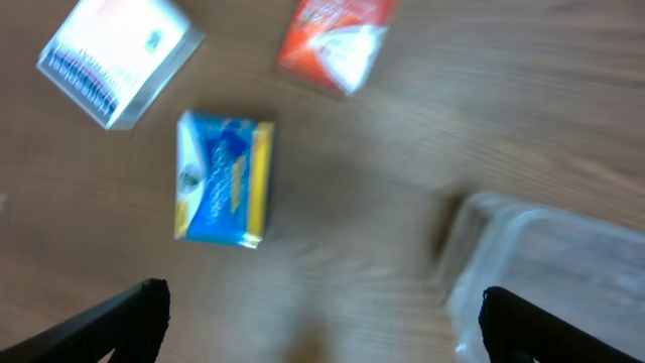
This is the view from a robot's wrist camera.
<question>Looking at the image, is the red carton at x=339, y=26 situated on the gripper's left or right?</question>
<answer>right</answer>
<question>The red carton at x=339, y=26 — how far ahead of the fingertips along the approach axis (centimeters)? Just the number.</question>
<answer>22</answer>
